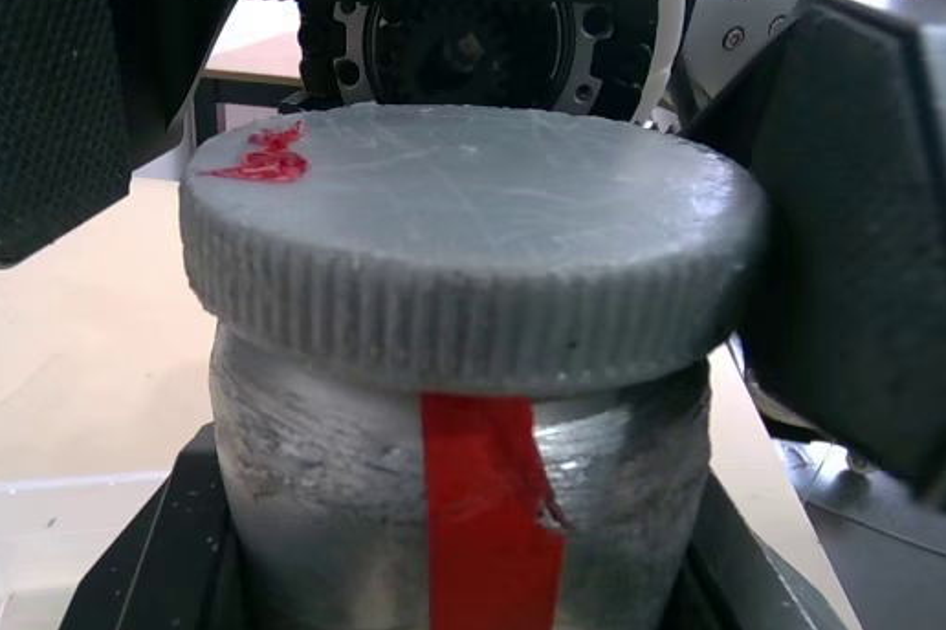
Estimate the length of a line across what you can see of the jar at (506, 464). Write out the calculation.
Real size ~ 4.3 cm
Edge pixels: (220, 464), (706, 464)
Apparent size = 706 - 220 = 486 px
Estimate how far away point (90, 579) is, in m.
0.065
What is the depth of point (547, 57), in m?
0.114
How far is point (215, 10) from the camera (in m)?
0.102
